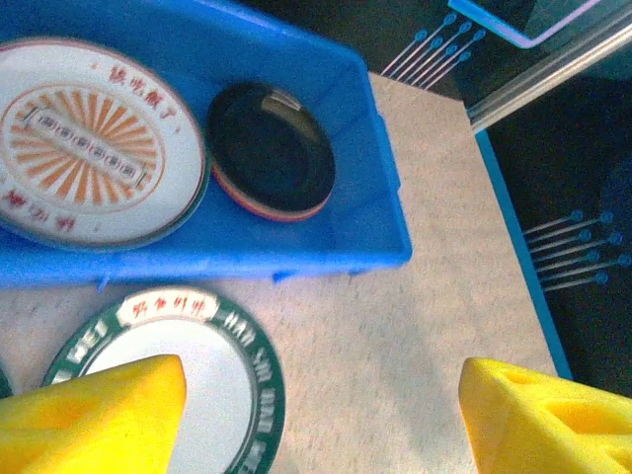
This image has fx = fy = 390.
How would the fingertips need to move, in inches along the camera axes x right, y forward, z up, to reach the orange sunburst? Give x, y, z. (-7.1, 8.0, 3.9)
